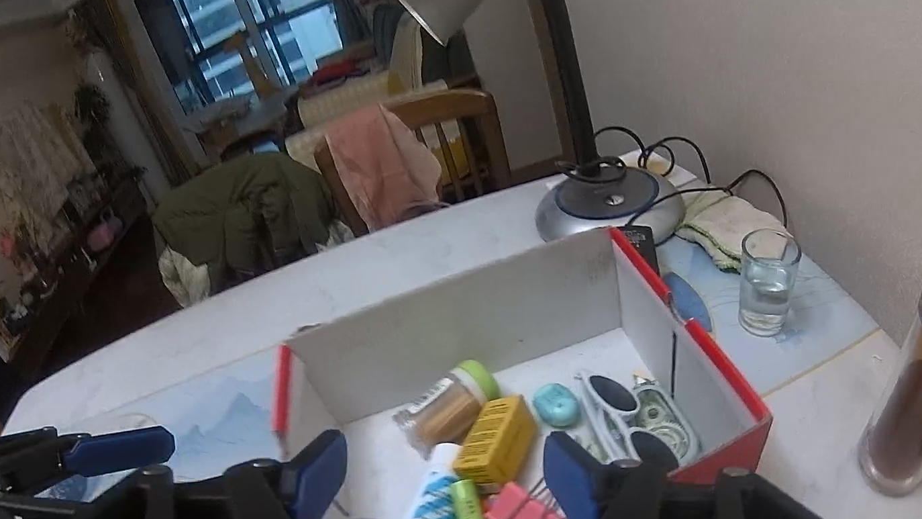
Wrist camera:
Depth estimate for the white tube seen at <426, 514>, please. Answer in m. Approx. 0.317 metres
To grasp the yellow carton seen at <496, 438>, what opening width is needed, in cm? Approx. 4.7 centimetres
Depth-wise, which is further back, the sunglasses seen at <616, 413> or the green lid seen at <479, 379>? The green lid
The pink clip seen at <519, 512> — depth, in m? Approx. 0.309 metres
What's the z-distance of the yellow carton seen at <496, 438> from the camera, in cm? Approx. 33.7 centimetres
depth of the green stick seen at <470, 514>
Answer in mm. Approx. 313 millimetres
